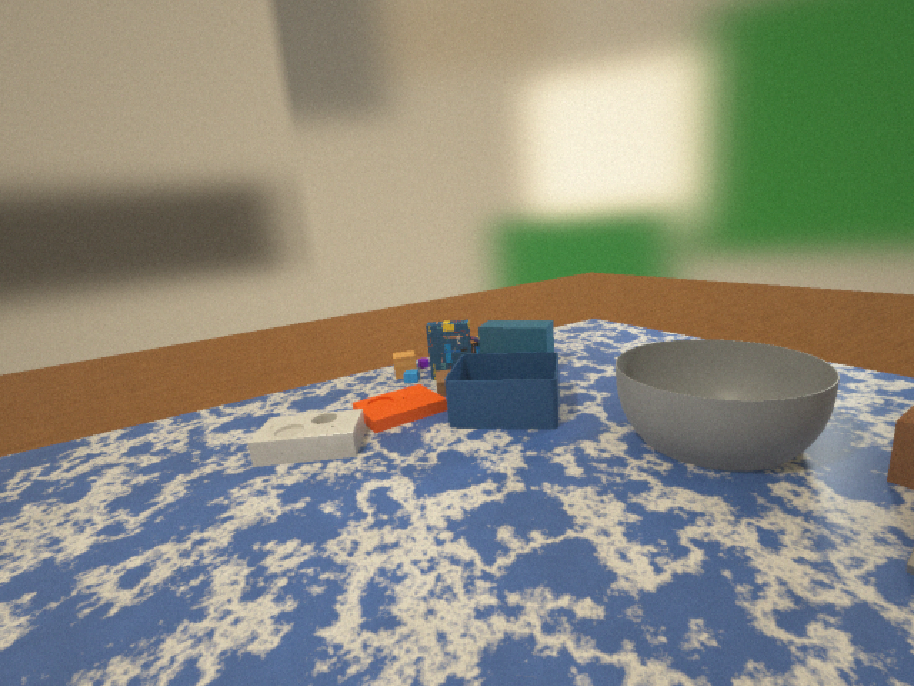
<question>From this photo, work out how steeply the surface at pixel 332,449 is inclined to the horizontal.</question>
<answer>approx. 90°</answer>
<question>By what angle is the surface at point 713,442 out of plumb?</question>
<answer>approx. 17°</answer>
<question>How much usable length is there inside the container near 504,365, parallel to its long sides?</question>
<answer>approx. 5.6 inches</answer>
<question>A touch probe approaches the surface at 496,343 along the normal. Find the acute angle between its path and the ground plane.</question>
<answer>approx. 0°</answer>
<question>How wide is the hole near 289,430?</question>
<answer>approx. 1.5 inches</answer>
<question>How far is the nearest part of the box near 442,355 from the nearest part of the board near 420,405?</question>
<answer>approx. 2.6 inches</answer>
